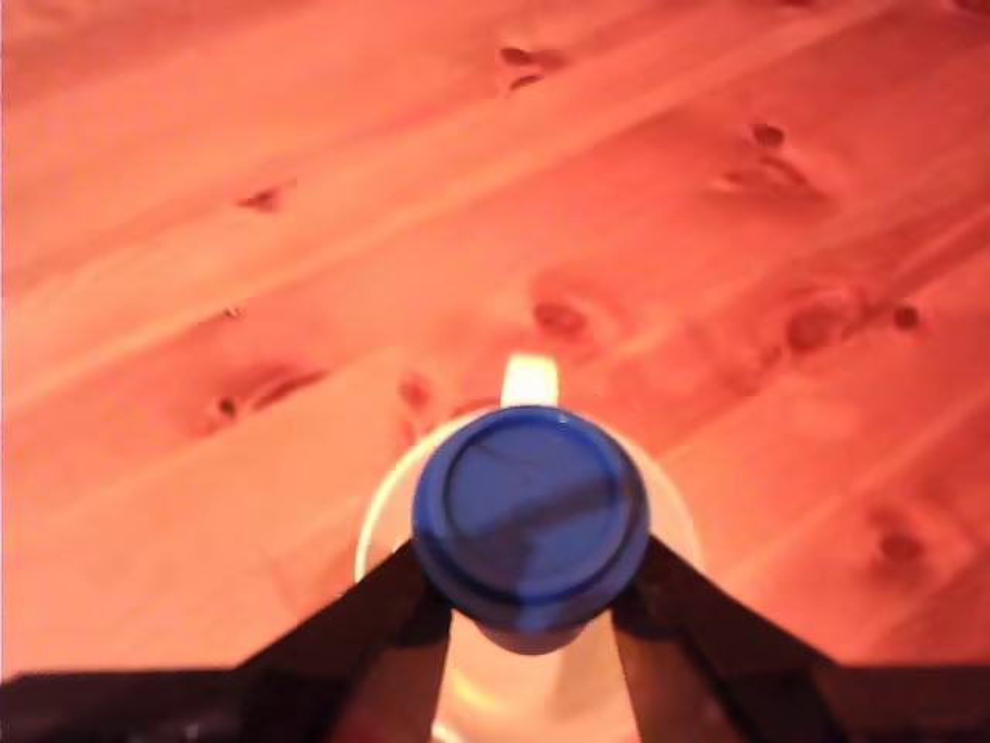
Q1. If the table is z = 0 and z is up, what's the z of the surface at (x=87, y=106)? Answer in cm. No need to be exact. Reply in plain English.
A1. Its height is 0 centimeters.

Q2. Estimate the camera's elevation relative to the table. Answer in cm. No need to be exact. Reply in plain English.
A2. The camera is at 25 centimeters.

